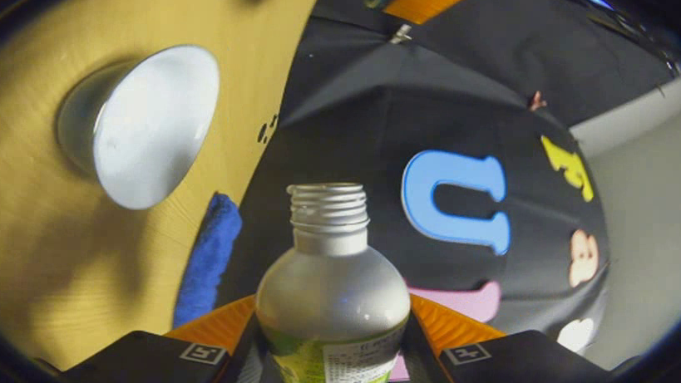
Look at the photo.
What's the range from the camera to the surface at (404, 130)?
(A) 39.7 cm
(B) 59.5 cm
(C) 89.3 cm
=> (B)
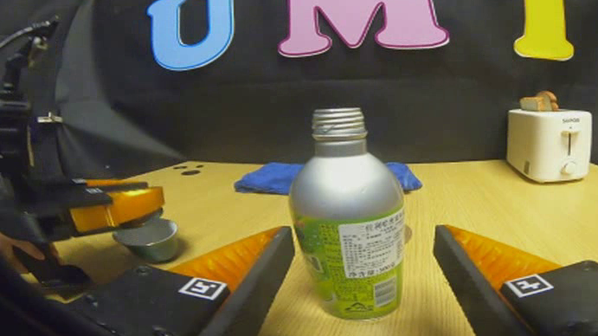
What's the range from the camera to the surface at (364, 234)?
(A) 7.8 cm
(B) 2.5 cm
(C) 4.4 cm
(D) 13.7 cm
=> (D)
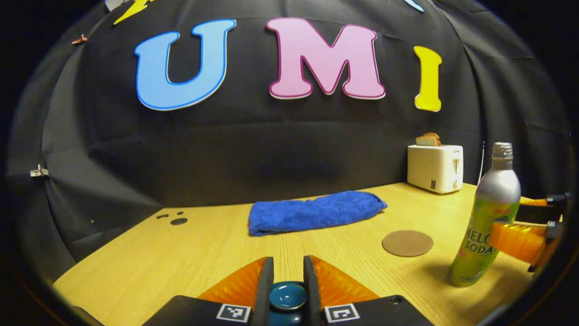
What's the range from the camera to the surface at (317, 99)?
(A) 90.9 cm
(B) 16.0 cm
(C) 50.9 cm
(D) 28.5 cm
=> (C)
